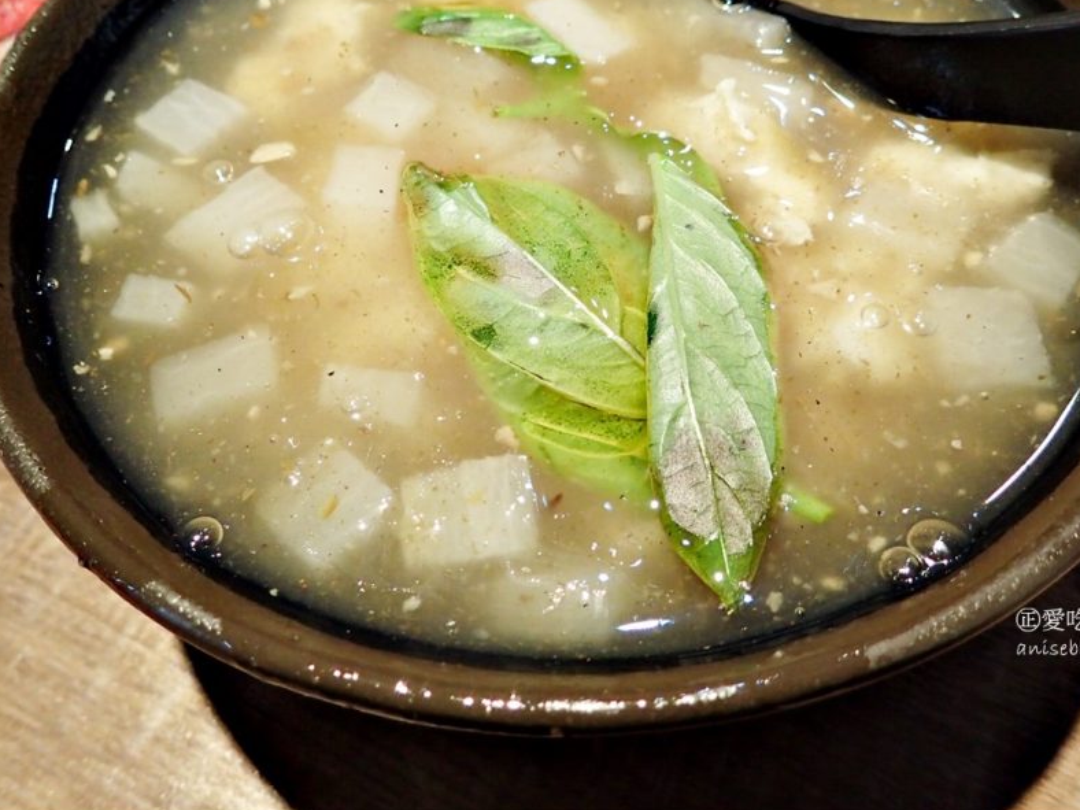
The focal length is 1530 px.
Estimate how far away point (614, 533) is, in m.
0.174
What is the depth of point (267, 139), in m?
0.208
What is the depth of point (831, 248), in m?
0.194
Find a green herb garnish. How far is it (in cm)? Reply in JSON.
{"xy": [591, 310], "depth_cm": 17.9}
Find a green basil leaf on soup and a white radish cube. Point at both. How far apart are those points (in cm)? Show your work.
Green basil leaf on soup: pixel (712, 383), depth ≈ 17.3 cm
White radish cube: pixel (468, 513), depth ≈ 17.6 cm
Gap across the image ≈ 3.1 cm
Depth gap = 17.6 - 17.3 = 0.3 cm
Total distance = sqrt(gap across the image^2 + depth gap^2) = sqrt(3.1^2 + 0.3^2) = 3.1 cm
